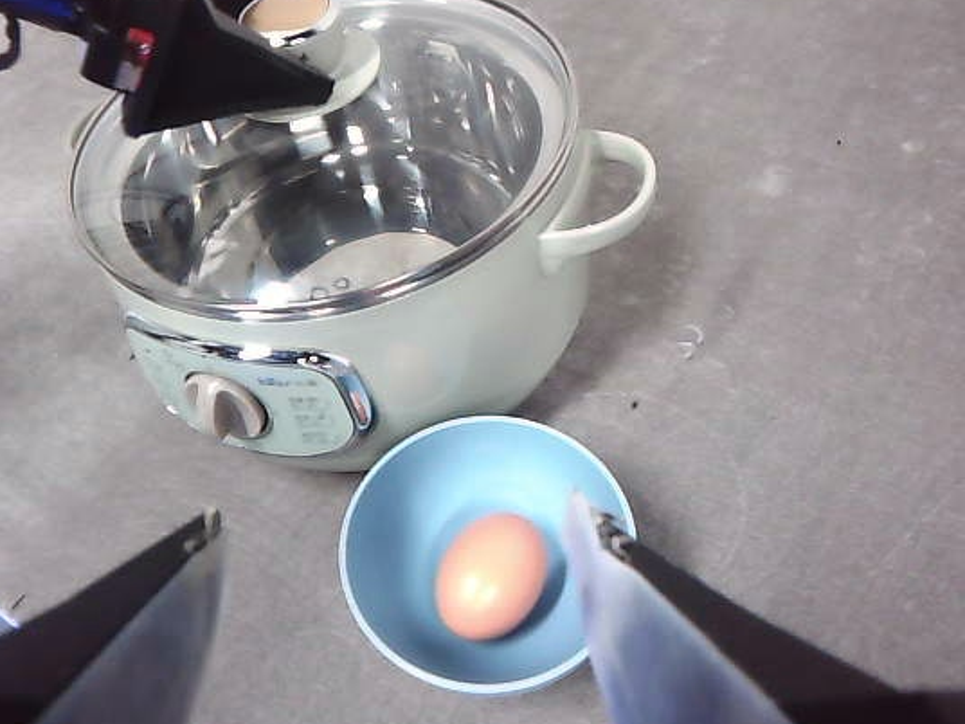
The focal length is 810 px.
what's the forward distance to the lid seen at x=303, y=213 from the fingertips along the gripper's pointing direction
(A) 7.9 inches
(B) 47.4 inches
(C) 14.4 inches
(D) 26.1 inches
(C)

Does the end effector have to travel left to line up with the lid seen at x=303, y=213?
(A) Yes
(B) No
(A)

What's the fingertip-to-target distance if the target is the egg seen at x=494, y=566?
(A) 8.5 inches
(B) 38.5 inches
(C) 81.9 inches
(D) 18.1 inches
(A)

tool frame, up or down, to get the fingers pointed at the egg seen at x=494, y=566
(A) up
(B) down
(B)

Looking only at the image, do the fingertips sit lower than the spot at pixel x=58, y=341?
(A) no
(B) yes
(B)

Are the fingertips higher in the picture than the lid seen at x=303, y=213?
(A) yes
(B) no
(B)

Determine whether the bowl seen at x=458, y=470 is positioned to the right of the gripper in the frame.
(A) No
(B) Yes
(B)

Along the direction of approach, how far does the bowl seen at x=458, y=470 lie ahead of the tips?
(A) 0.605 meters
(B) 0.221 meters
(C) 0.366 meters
(B)

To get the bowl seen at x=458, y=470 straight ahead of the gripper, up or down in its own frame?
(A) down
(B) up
(A)

